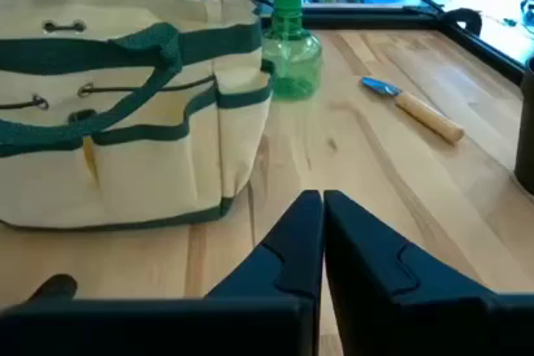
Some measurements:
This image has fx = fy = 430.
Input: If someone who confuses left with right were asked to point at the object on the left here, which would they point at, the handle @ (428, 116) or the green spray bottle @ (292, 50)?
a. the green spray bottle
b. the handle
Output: b
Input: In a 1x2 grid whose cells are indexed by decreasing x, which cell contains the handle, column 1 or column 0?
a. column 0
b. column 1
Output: a
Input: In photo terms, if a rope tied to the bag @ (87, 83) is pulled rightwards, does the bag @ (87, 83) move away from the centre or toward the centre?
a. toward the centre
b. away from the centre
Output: a
